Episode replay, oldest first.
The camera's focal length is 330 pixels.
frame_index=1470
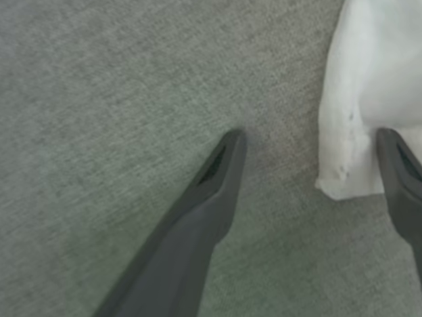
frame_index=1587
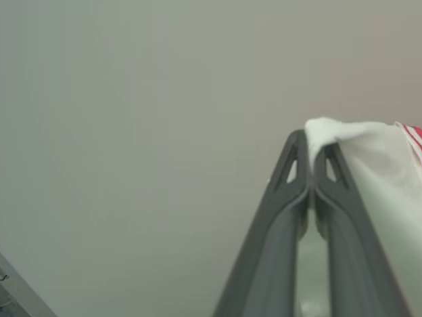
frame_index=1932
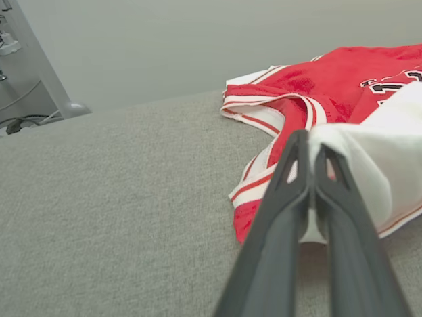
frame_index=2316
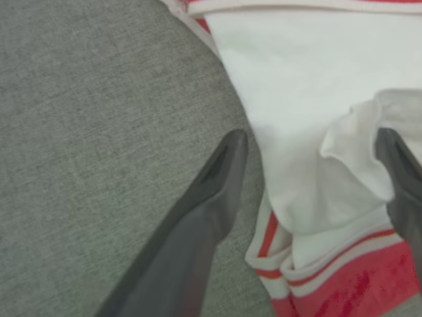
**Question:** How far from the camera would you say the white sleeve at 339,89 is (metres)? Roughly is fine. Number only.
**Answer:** 0.11

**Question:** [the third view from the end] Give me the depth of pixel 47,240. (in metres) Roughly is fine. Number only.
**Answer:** 0.44

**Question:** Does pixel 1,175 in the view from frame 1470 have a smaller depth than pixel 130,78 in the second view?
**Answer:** Yes.

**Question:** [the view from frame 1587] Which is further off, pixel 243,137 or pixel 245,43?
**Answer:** pixel 243,137

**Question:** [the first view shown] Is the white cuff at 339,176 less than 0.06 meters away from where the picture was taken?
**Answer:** No.

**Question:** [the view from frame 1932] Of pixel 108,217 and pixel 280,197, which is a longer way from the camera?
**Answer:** pixel 108,217

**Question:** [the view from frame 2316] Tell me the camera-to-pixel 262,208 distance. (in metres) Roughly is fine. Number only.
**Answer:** 0.13

